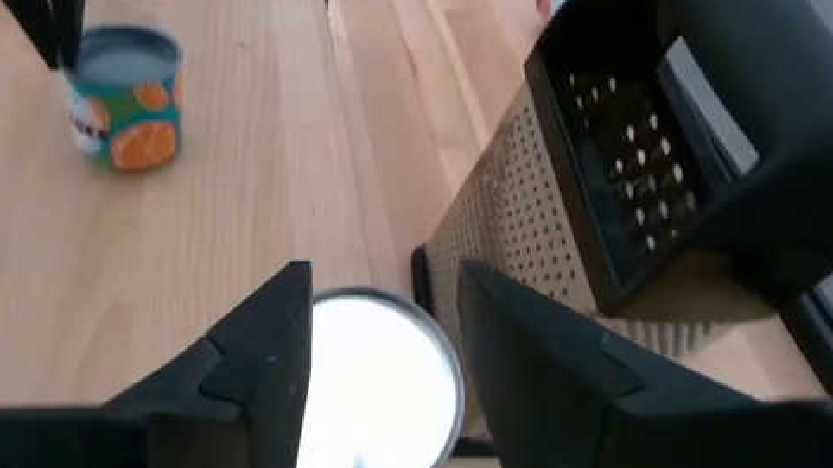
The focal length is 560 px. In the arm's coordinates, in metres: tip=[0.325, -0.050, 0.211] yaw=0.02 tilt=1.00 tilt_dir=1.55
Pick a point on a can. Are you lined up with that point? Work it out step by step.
Can: pixel (127, 73)
Going straight down, the gripper lands at: (356, 412)
Gap right in the picture ≈ -0.116 m
Gap up in the picture ≈ 0.179 m
Picture right, in the arm's axes = (cos(yaw), sin(yaw)) = (cos(0.02), sin(0.02)) = (1.000, 0.020)
Picture up, in the arm's axes = (-sin(yaw), cos(yaw)) = (-0.020, 1.000)
Move = gap right * picture right + gap up * picture up = -0.116 * (1.000, 0.020) + 0.179 * (-0.020, 1.000) = (-0.120, 0.177) m
Goal = tip + move = (0.325, -0.050) + (-0.120, 0.177) = (0.205, 0.127) m
Distance to move = sqrt((-0.120)^2 + 0.177^2) = 0.214 m
Lined up (within 0.02 m)? 0.214 >= 0.02, so no
